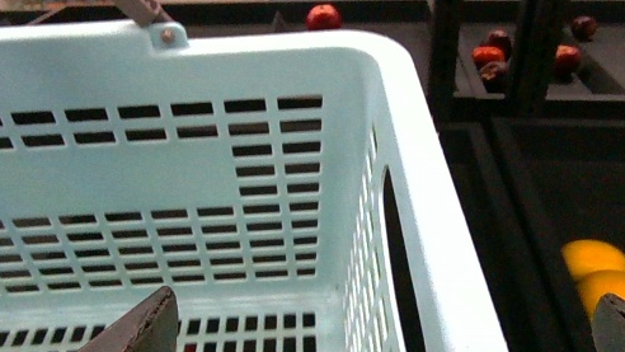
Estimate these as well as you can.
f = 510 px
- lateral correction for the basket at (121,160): left
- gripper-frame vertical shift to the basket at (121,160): 5.5 centimetres down
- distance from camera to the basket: 28.4 centimetres
